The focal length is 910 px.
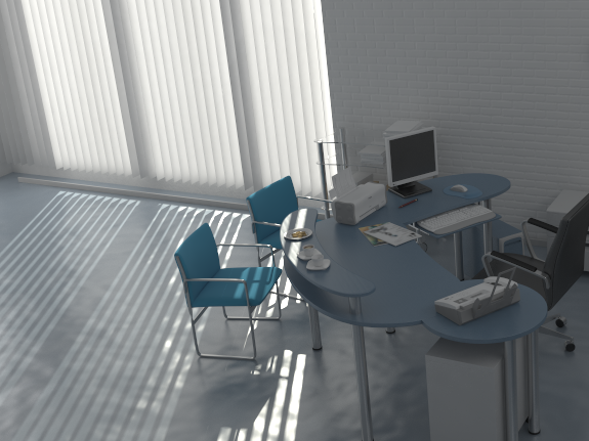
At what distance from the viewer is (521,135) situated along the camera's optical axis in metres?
6.52

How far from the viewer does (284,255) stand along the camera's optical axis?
5.22m

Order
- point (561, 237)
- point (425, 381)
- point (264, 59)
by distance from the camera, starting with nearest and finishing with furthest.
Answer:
point (561, 237) → point (425, 381) → point (264, 59)

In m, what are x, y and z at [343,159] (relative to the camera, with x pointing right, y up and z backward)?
(0.38, 0.48, -7.04)

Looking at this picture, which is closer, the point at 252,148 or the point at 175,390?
the point at 175,390

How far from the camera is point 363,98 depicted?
712cm

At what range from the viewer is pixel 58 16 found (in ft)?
28.3

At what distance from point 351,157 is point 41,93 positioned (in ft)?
11.8

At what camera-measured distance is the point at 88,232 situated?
8.05 m

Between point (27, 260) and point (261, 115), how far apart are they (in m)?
2.27

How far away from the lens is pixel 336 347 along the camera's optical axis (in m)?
5.70

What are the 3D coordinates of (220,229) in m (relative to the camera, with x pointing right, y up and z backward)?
(-0.62, -0.08, -7.77)

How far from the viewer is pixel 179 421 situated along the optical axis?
5152 mm

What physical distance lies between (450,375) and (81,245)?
4.35m

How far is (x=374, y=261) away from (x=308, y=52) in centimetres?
279

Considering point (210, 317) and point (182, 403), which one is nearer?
point (182, 403)

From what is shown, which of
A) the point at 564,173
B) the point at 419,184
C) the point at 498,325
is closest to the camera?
the point at 498,325

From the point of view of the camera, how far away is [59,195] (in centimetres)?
907

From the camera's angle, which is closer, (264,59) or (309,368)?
(309,368)

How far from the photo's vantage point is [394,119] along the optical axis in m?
7.03

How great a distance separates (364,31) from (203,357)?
279 centimetres

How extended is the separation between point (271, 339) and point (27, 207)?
3.91m

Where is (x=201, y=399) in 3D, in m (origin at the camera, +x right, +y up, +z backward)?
(-0.53, -1.03, -5.33)
